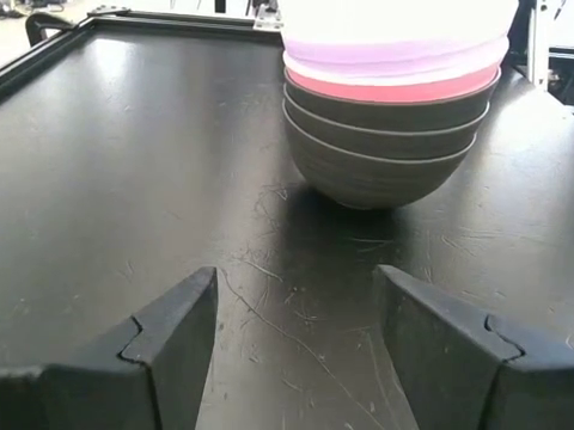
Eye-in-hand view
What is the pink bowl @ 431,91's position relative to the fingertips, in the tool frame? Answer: Head 3.5 in to the right, 1.9 in up and 5.7 in forward.
